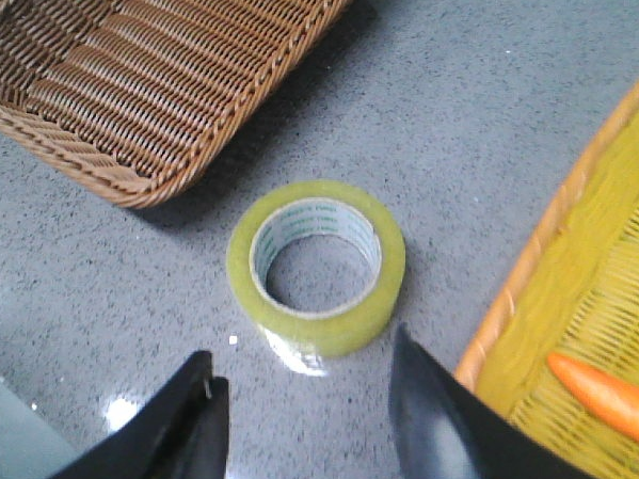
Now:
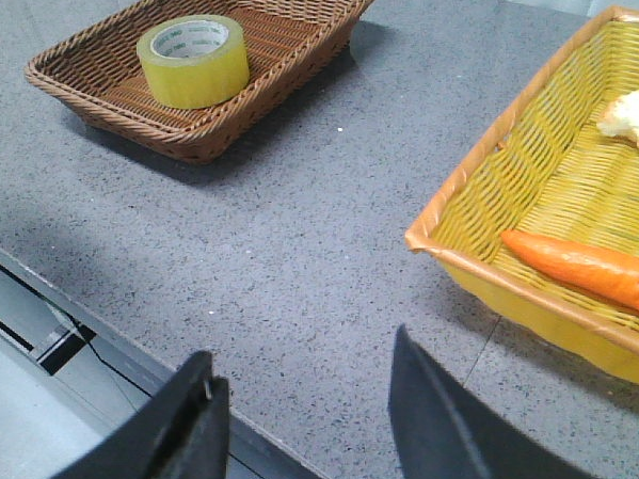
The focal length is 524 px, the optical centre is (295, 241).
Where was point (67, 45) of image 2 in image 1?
out of view
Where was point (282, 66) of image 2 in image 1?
[272, 70]
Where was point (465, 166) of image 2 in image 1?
[513, 289]
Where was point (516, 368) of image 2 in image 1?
out of view
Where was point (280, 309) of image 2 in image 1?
[271, 431]
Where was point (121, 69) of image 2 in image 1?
[64, 36]
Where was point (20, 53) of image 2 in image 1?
out of view
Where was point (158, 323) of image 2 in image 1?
hidden
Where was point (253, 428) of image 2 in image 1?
out of view
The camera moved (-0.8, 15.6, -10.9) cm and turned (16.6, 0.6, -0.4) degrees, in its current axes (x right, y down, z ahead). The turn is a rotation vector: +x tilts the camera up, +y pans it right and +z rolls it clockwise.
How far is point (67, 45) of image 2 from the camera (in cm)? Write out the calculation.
Same point in image 1: out of view, so can't triangulate
Estimated depth: about 56.0 cm
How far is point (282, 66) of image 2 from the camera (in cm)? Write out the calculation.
Same point in image 1: (272, 70)
Lens distortion: small
Without the rotation = (272, 70) rotated by (-16.6, -0.6, 0.4) degrees = (268, 227)
Parallax in y = 227 - 66 = 161 px
Pixels from centre = 227 - 241 = -14 px
Depth = (focal length * move down - pixels from centre * move ahead) / parallax = (524 * 15.6 - (-14) * (-10.9)) / 161 = (8174.4 - 152.6) / 161 = 8021.8 / 161 = 49.8 cm
